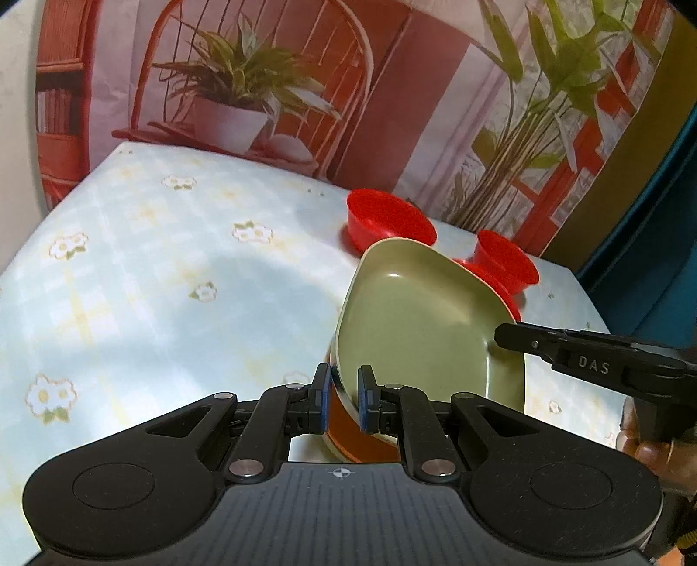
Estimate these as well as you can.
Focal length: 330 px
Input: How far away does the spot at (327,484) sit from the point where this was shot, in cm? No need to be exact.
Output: ~5 cm
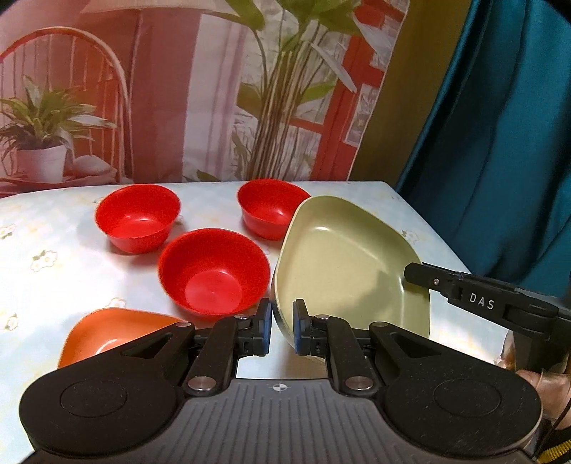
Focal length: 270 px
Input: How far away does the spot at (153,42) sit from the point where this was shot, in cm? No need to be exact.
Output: ~33 cm
